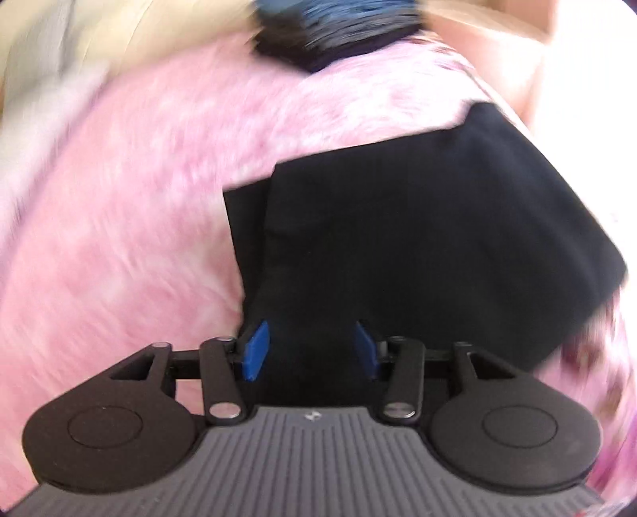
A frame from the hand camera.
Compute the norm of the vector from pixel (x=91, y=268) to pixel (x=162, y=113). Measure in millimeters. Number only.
360
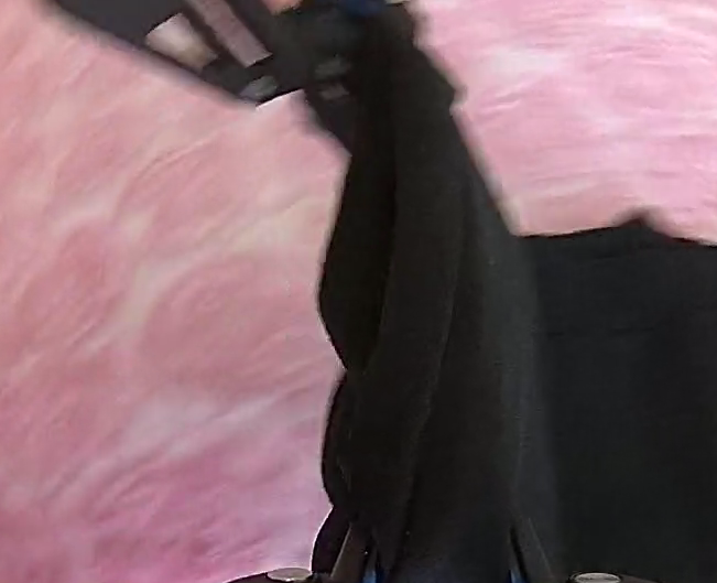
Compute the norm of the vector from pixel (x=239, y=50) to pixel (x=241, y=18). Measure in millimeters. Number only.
12
